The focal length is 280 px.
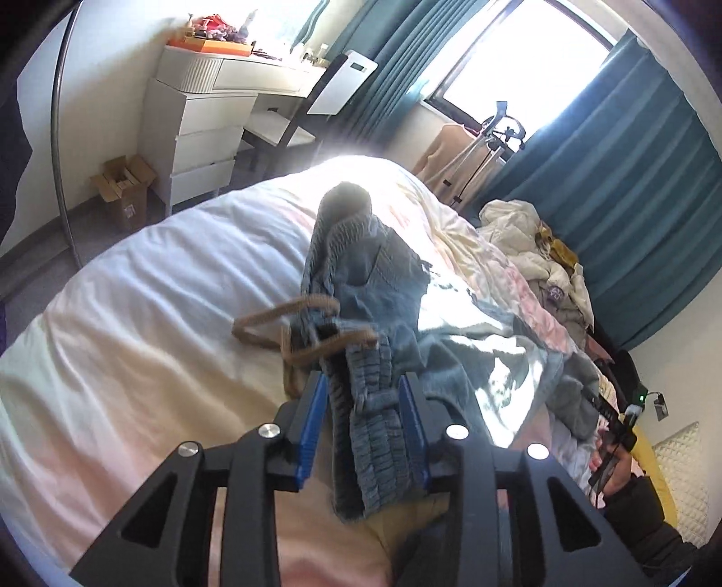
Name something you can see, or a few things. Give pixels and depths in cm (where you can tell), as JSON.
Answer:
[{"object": "white dresser", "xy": [203, 109], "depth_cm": 64.8}, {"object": "trousers", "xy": [384, 271]}, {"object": "cardboard box", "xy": [124, 190]}, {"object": "tan drawstring", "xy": [322, 349]}]

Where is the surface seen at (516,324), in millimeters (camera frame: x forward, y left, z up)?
(495, -316, -34)

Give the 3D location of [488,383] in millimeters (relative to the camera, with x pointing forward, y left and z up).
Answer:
(317, -165, -96)

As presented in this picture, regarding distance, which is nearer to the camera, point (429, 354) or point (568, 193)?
point (429, 354)

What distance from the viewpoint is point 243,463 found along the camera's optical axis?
0.061 m

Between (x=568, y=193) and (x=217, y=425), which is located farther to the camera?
(x=568, y=193)

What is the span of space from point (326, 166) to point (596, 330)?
2.012 meters

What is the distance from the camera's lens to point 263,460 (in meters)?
0.064

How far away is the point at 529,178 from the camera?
4.091ft

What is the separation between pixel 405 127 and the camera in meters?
1.465

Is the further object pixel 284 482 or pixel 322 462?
pixel 322 462

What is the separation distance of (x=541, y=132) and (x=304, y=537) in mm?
1809

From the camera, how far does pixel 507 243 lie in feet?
3.678

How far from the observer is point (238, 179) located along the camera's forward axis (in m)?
1.334

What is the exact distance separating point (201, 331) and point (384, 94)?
1.727m

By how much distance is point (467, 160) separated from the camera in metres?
1.295

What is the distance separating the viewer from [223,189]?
1210 millimetres

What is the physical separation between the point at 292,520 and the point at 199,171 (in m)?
1.177
